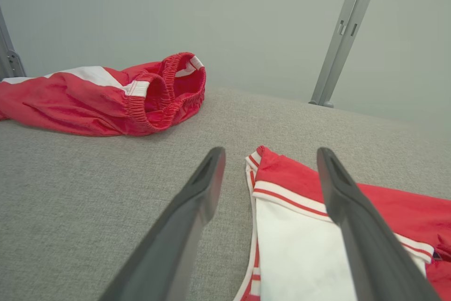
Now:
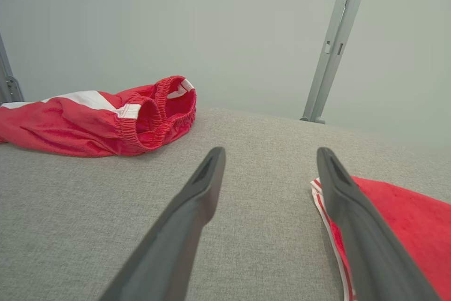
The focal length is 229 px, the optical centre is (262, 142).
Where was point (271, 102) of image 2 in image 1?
[280, 85]
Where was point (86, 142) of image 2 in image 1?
[92, 120]
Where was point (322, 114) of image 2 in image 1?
[331, 98]
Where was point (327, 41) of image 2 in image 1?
[340, 21]
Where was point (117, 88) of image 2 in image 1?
[121, 66]
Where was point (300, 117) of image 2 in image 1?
[309, 101]
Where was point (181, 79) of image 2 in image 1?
[191, 56]
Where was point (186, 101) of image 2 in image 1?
[195, 80]
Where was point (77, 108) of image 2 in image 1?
[82, 84]
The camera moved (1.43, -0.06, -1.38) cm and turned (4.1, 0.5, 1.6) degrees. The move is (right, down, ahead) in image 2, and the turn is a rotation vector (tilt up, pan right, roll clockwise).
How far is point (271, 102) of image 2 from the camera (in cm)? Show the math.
Match in image 1: (280, 85)
Lens distortion: small
Corrected for the turn = (280, 85) rotated by (-4.1, -0.5, -1.6) degrees = (276, 102)
Parallax in x = 276 - 271 = 5 px, too small to triangulate
Estimated depth ~ 79.4 cm
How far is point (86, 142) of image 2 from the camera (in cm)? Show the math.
Match in image 1: (92, 120)
Lens distortion: small
Corrected for the turn = (92, 120) rotated by (-4.1, -0.5, -1.6) degrees = (89, 141)
Parallax in x = 89 - 86 = 3 px, too small to triangulate
Estimated depth ~ 26.7 cm
